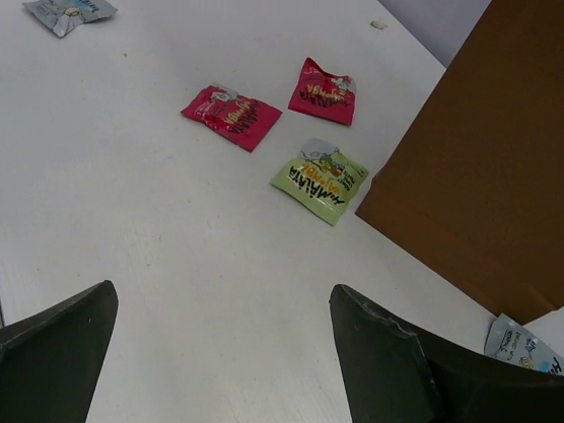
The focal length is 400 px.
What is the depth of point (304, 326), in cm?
38.5
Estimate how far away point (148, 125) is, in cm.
49.1
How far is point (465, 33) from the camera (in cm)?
61.9
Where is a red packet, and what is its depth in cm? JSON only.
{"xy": [240, 119], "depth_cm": 50.7}
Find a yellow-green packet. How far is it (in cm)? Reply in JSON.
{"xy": [322, 178], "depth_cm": 47.3}
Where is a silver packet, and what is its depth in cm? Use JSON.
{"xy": [60, 15], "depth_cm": 56.1}
